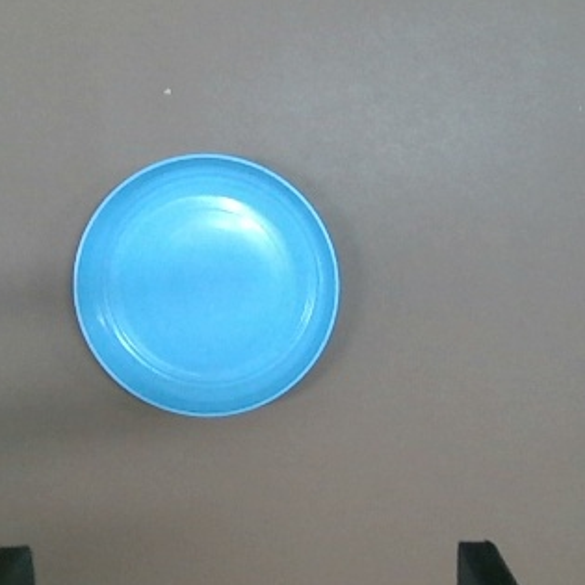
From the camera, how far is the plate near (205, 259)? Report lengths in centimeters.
54.8 centimeters
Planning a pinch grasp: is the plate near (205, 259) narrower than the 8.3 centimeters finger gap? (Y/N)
N
